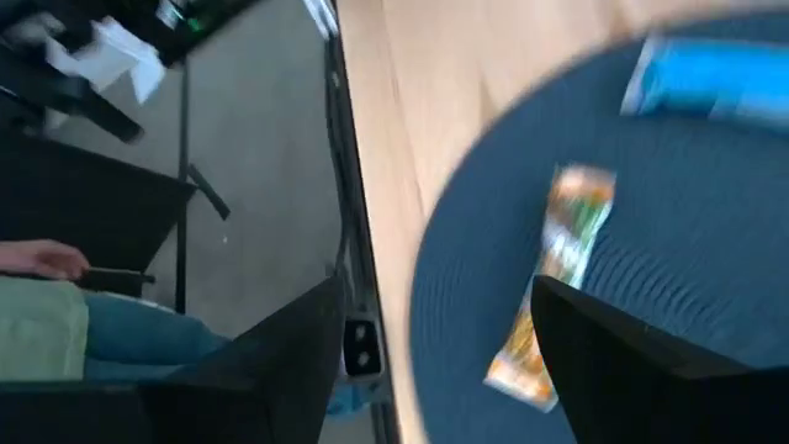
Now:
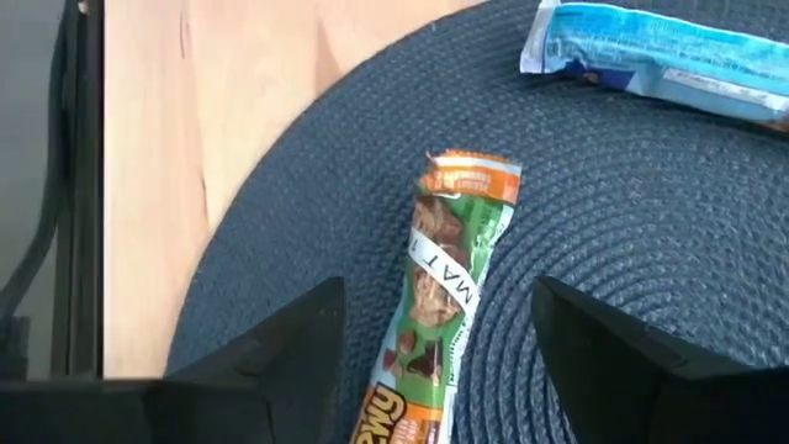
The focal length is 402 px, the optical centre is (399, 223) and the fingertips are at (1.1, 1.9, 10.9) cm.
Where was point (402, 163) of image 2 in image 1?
[540, 174]
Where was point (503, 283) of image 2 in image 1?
[603, 255]
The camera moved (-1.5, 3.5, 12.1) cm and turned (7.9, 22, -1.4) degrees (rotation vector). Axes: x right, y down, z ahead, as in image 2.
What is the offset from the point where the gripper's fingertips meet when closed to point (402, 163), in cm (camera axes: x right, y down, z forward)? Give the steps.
Match in image 1: (540, 174)
Lens distortion: small
Corrected for the turn = (540, 174) rotated by (-7.9, -22, 1.4) degrees = (380, 233)
Shift in y = 233 - 163 = 70 px
Pixels from centre = 233 - 223 = 10 px
Depth = (focal length × move down - pixels from centre × move ahead) / shift = (402 × 3.5 - 10 × 12.1) / 70 = (1407 - 121) / 70 = 1286 / 70 = 18.4 cm
Right of the camera = (x - centre x) × depth / focal length = (402 - 399) × 18.4 / 402 = 0.1 cm
Down from the camera = (y - centre y) × depth / focal length = (163 - 223) × 18.4 / 402 = -2.7 cm
From the fingertips = (right, down, depth) - fingertips = (0.1, -2.7, 18.4) - (1.1, 1.9, 10.9) = (-1.0, -4.6, 7.5) cm
Would the fingertips close on that exact spot? no
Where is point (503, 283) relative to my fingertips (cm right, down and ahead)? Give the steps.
Match in image 1: (603, 255)
Lens distortion: small
Corrected for the turn = (603, 255) rotated by (-7.9, -22, 1.4) degrees = (434, 309)
Shift in x = 434 - 503 = -69 px
Pixels from centre = 434 - 399 = 35 px
Depth = (focal length × move right - pixels from centre × move ahead) / shift = (402 × (-1.5) - 35 × 12.1) / (-69) = (-603 - 423.5) / (-69) = -1026.5 / (-69) = 14.9 cm
Right of the camera = (x - centre x) × depth / focal length = (503 - 399) × 14.9 / 402 = 3.9 cm
Down from the camera = (y - centre y) × depth / focal length = (283 - 223) × 14.9 / 402 = 2.2 cm
From the fingertips = (right, down, depth) - fingertips = (3.9, 2.2, 14.9) - (1.1, 1.9, 10.9) = (2.8, 0.3, 4.0) cm
Would the fingertips close on that exact spot? no
